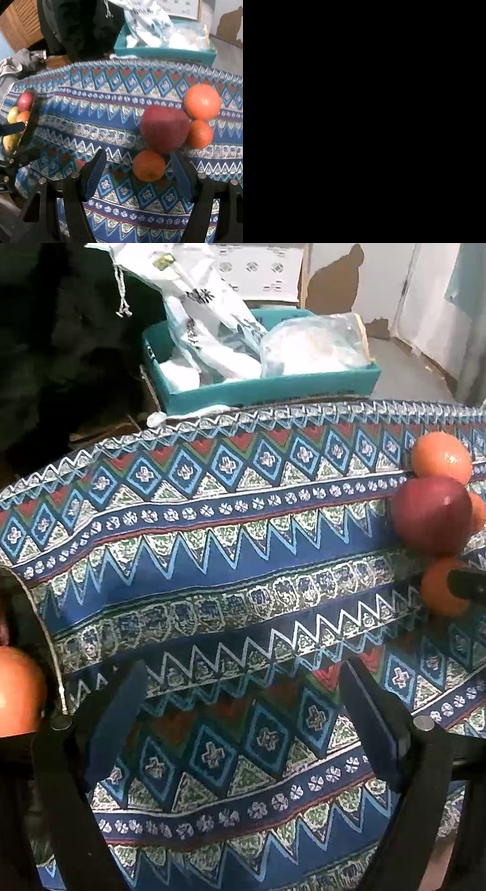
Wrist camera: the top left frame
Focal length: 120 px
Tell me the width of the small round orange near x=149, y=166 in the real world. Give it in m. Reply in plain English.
Width-wise, the small round orange near x=149, y=166 comes in at 0.045 metres.
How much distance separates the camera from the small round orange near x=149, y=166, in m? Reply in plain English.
The small round orange near x=149, y=166 has a depth from the camera of 0.148 metres.
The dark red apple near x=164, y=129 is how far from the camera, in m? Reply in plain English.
Measured from the camera, the dark red apple near x=164, y=129 is 0.146 metres away.
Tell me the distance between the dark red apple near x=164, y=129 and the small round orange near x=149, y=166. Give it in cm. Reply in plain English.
Between the dark red apple near x=164, y=129 and the small round orange near x=149, y=166, the distance is 5.2 centimetres.
